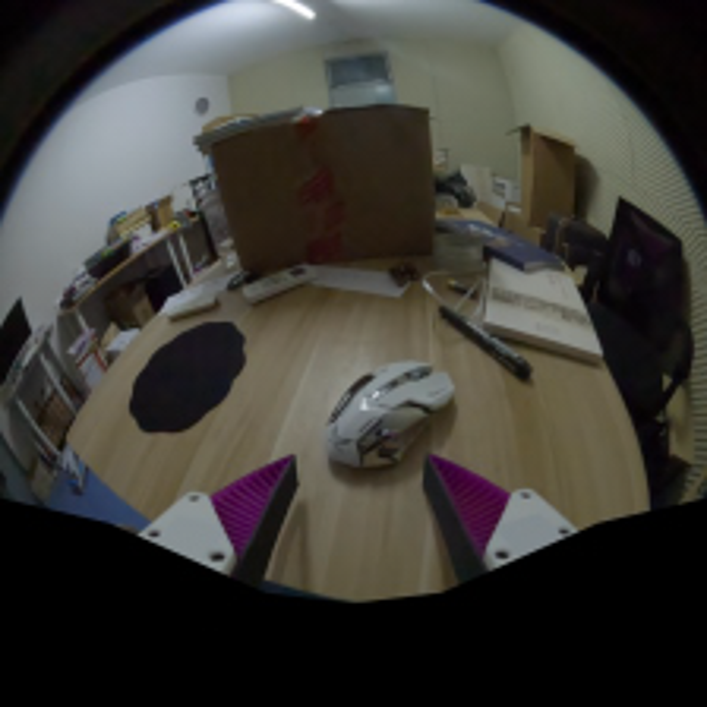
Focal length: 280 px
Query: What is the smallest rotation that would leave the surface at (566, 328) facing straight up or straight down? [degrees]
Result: 1 degree
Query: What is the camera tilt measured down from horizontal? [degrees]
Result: 40 degrees
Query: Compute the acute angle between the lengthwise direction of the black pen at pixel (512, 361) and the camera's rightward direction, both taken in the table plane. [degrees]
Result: 62 degrees
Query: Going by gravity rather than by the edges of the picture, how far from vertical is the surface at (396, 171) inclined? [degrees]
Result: 0 degrees
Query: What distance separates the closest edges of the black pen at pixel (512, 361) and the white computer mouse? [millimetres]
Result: 77 mm
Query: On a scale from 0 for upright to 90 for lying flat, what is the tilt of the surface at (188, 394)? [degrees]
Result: 90 degrees
